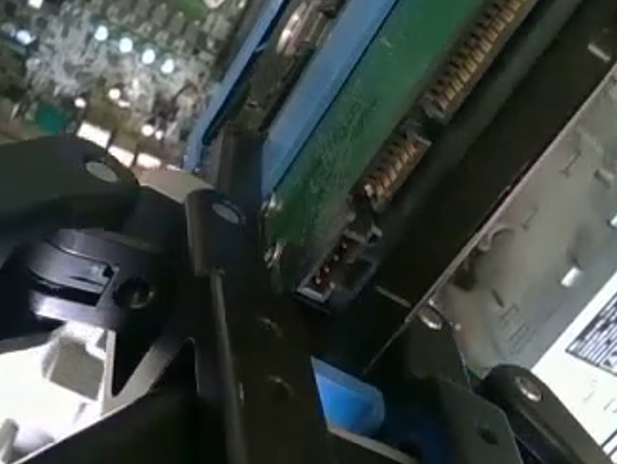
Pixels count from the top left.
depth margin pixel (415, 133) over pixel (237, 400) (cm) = 3.1
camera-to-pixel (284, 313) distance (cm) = 9.8
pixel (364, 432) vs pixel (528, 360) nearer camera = pixel (364, 432)
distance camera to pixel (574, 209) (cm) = 40.7
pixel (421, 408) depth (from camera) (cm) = 10.6
